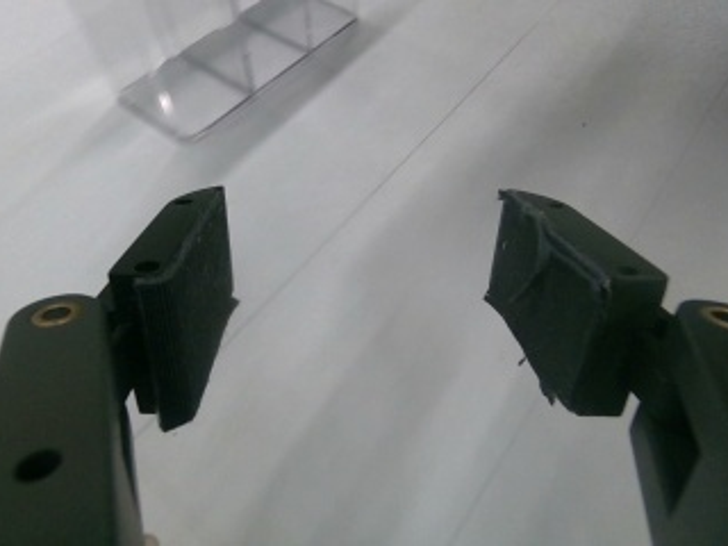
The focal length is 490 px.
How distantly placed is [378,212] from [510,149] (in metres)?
0.067

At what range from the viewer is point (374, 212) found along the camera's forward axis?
0.199 meters

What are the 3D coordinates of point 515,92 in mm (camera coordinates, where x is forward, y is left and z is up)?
(238, -71, 86)

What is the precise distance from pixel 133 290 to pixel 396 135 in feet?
0.560

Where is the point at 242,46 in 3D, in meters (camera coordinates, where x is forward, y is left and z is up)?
(0.259, 0.065, 0.122)

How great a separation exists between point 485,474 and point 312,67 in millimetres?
203

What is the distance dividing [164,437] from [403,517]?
0.076m

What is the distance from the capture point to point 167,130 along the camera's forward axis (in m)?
0.224

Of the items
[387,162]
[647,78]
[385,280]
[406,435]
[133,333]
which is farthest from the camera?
[647,78]

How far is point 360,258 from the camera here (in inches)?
7.34

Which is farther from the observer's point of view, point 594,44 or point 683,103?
point 594,44

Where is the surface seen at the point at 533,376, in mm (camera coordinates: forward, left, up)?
(162, -54, -33)

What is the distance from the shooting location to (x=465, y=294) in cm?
17.9

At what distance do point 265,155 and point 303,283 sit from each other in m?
0.069

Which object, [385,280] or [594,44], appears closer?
[385,280]

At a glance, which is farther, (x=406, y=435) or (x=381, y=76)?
(x=381, y=76)

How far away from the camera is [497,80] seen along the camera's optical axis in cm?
24.2

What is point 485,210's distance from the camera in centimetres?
19.9

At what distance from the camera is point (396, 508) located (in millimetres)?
140

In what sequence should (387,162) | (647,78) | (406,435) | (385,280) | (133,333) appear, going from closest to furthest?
1. (133,333)
2. (406,435)
3. (385,280)
4. (387,162)
5. (647,78)

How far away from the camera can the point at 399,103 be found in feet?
0.766

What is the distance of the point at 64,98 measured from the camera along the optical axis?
0.783 feet

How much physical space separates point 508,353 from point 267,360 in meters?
0.080
